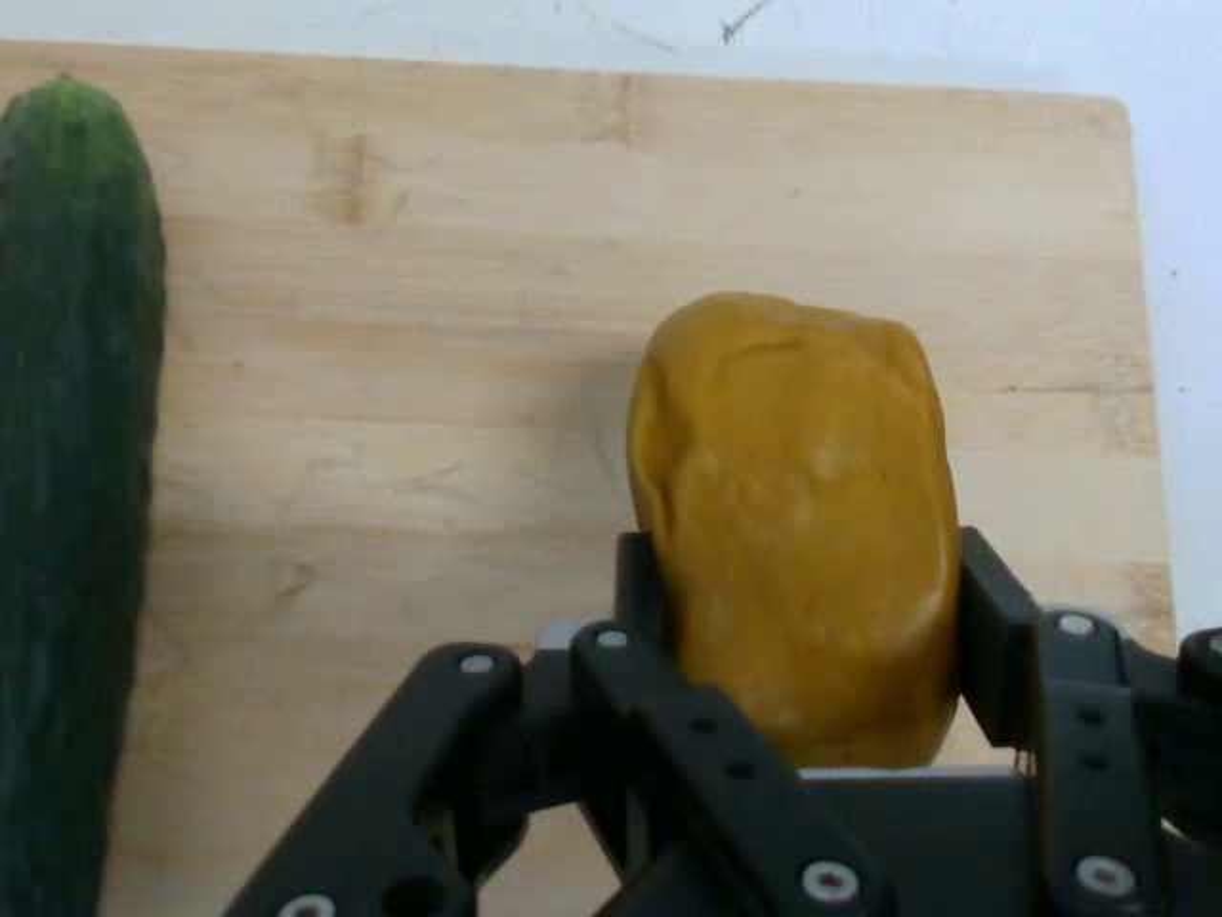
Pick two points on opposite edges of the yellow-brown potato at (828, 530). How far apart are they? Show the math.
True size ≈ 4.7 cm
Endpoints: (646, 530), (957, 530)
Size in the image = 957 - 646 = 311 px
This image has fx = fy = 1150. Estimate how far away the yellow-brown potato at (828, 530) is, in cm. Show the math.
Distance from the camera = focal length × true size / size in the image = 1150 × 4.7 / 311 = 17.4 cm
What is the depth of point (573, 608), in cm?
25.0
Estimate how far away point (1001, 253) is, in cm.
27.8
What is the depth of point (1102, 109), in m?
0.290
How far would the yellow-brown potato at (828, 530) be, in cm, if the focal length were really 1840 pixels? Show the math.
Distance from the camera = focal length × true size / size in the image = 1840 × 4.7 / 311 = 27.8 cm
